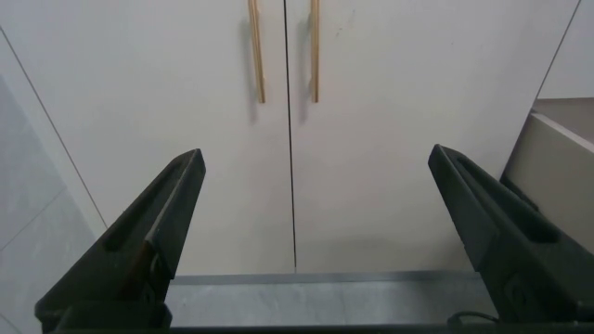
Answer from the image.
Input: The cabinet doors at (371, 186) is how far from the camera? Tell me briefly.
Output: It's 557 mm away.
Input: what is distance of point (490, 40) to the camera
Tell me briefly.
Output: Roughly 416 mm.
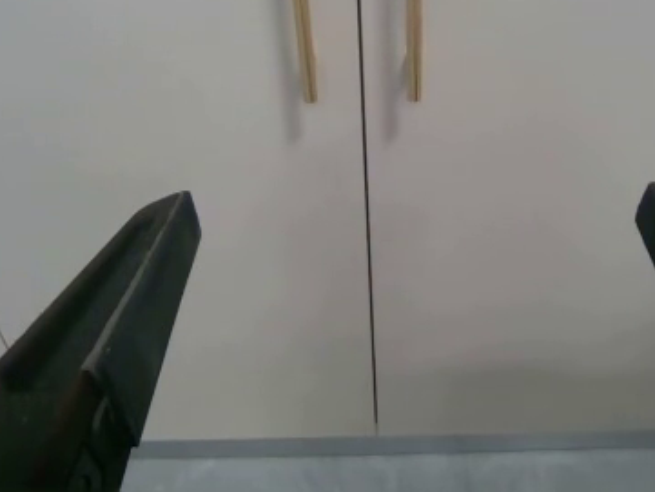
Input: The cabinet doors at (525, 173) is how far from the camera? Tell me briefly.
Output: It's 487 mm away.
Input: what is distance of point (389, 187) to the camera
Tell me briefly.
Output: Roughly 502 mm.
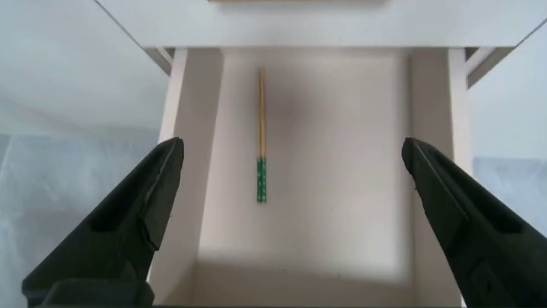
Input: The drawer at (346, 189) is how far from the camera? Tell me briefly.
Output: It's 440 mm away.
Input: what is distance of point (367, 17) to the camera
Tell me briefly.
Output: Roughly 233 mm.
